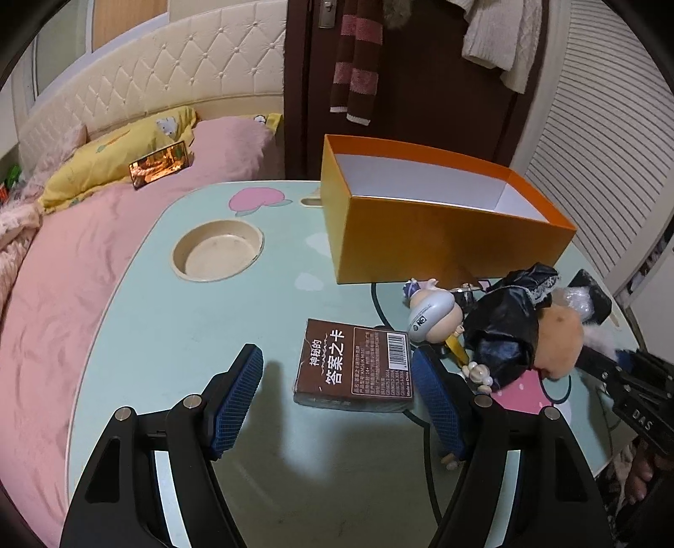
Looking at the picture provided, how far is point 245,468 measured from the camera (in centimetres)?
9.2

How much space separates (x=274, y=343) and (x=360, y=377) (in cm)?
5.7

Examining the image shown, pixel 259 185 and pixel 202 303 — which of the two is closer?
pixel 202 303

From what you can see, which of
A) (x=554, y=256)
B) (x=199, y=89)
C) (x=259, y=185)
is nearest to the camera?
(x=554, y=256)

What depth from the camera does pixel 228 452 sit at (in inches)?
3.79

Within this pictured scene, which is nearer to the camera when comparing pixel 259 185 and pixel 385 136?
pixel 259 185

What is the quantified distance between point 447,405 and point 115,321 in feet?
0.66

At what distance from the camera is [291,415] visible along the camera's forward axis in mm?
114

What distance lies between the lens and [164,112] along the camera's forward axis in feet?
1.84

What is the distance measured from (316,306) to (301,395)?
6.8 cm

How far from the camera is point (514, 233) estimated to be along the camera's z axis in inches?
6.24

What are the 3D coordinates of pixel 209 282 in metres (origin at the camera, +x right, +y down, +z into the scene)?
(-0.088, 0.001, 0.168)

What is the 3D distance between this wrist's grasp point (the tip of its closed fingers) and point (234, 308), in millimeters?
71

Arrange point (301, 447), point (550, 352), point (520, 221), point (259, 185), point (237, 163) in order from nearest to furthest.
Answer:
1. point (301, 447)
2. point (550, 352)
3. point (520, 221)
4. point (259, 185)
5. point (237, 163)

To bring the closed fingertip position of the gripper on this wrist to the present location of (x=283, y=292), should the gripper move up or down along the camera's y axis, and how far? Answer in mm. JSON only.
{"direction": "up", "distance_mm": 27}

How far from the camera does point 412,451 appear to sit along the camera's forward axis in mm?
105

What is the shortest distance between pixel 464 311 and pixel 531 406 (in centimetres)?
8.6

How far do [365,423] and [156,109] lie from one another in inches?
42.23

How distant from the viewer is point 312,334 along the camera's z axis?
12.4 centimetres

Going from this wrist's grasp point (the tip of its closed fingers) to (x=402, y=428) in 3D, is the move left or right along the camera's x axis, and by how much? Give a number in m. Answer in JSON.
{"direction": "right", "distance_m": 0.035}

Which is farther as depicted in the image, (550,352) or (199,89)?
(199,89)

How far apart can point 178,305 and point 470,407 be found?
0.564 feet

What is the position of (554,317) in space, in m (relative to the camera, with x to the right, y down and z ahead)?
(0.153, 0.025, 0.129)

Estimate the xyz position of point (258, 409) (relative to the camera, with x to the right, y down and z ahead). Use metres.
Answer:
(-0.038, 0.064, 0.114)

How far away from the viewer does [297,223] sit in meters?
0.23

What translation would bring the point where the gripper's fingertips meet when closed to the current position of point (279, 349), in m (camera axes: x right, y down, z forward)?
(-0.030, 0.004, 0.009)

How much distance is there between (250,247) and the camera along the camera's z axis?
0.20 meters
